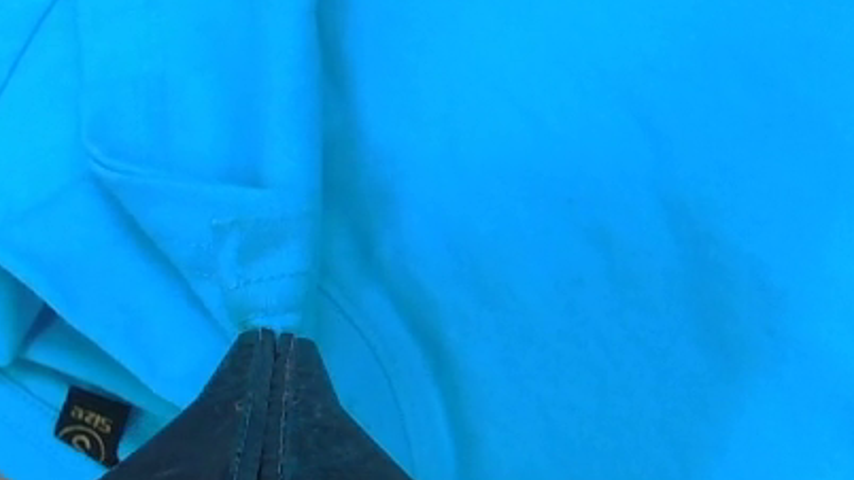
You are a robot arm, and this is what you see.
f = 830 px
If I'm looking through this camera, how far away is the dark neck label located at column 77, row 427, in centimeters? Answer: About 20.4 centimeters.
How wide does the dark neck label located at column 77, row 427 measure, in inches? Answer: About 0.6 inches.
